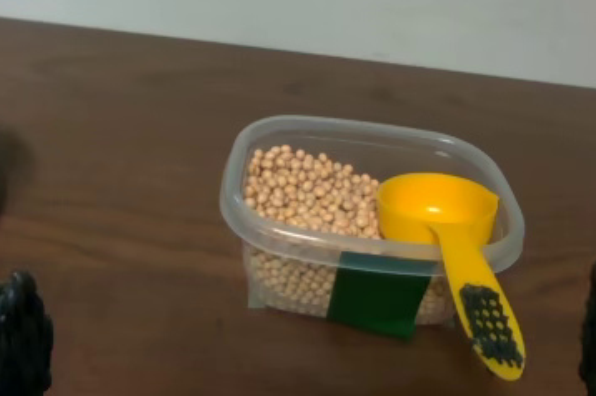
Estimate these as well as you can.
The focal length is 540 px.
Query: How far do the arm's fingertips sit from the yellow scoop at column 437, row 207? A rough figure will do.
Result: 23 cm
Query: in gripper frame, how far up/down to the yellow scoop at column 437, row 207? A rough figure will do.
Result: 9 cm down
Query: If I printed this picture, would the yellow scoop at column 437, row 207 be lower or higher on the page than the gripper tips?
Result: higher
